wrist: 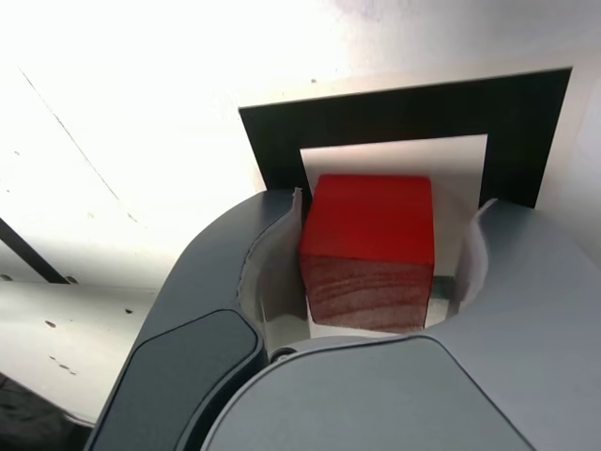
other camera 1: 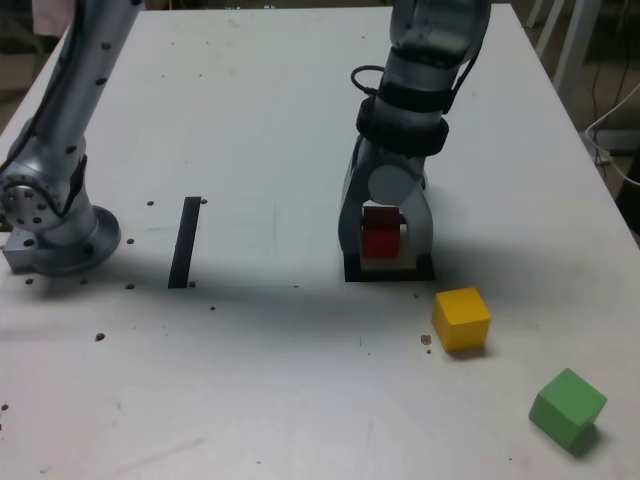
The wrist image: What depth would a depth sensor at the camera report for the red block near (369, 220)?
It's 115 mm away.
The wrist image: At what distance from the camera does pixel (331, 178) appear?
Roughly 135 mm.
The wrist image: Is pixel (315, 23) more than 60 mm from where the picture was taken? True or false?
True
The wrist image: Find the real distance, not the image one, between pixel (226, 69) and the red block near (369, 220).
Roughly 66 mm in a straight line.
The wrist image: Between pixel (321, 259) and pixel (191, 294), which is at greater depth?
Pixel (321, 259).
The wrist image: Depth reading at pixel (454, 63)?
Close to 101 mm.
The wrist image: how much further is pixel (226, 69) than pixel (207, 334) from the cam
Roughly 45 mm farther from the camera.
